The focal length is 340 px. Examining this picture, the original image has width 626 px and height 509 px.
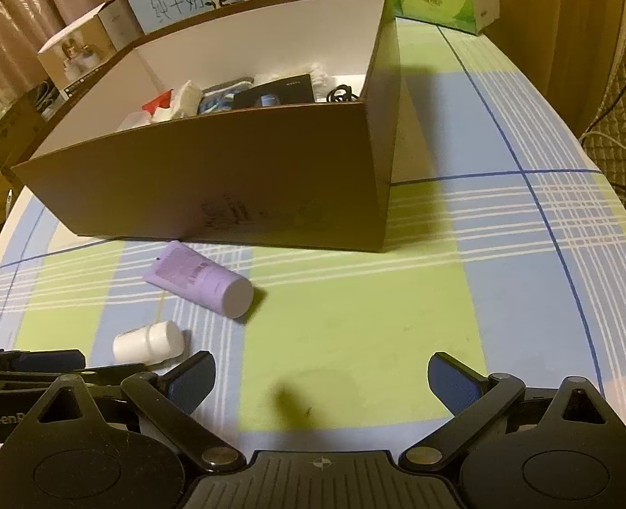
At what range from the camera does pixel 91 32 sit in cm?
38.3

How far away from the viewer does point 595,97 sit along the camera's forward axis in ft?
1.955

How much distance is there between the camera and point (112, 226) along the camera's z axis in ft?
0.949

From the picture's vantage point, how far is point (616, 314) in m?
0.162

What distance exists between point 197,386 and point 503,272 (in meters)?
0.191

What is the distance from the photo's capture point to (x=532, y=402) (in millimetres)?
72

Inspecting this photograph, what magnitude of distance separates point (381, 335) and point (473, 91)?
28.2cm

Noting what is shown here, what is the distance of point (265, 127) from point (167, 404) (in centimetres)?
13.0

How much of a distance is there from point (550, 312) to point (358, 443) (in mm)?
142

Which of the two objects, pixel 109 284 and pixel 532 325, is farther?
pixel 109 284

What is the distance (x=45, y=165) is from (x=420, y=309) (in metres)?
0.311

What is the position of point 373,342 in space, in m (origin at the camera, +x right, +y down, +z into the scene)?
(0.036, 0.052, 0.199)

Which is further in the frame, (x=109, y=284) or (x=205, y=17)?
(x=205, y=17)

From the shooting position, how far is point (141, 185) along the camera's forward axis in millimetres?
222

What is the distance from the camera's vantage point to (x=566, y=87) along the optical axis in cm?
59.1

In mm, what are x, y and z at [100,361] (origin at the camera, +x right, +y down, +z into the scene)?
(-173, 84, 234)

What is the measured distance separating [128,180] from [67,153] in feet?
0.190

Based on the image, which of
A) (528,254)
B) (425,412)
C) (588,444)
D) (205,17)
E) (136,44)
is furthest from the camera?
(136,44)

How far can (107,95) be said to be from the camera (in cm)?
34.5

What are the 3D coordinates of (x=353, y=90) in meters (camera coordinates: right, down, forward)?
(0.043, -0.179, 0.348)

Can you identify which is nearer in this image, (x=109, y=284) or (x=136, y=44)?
(x=109, y=284)

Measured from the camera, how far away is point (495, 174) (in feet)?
0.811

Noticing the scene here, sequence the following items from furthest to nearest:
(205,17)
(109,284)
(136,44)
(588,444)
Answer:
(136,44), (205,17), (109,284), (588,444)
